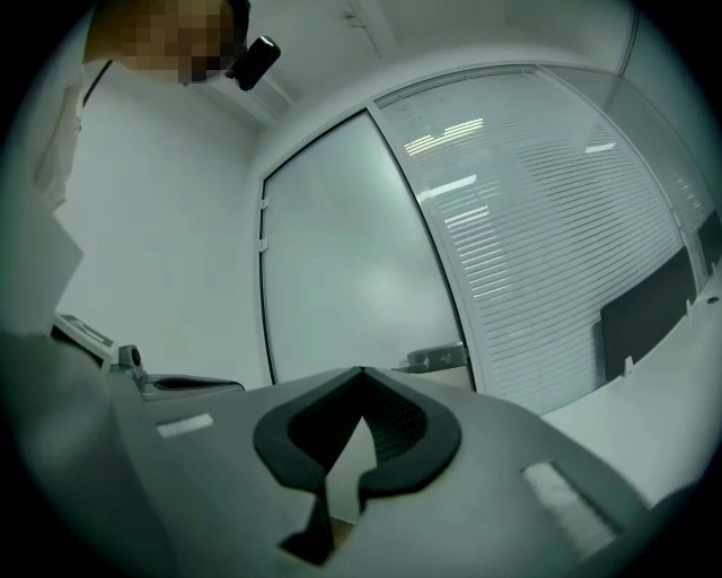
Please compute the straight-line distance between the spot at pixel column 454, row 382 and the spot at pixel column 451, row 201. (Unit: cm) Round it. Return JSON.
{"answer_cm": 57}
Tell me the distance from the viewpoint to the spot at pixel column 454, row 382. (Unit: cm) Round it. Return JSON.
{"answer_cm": 43}
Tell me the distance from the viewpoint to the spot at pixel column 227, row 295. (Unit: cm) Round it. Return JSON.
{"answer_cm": 84}
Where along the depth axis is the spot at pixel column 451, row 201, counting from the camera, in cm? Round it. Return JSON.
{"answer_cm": 49}
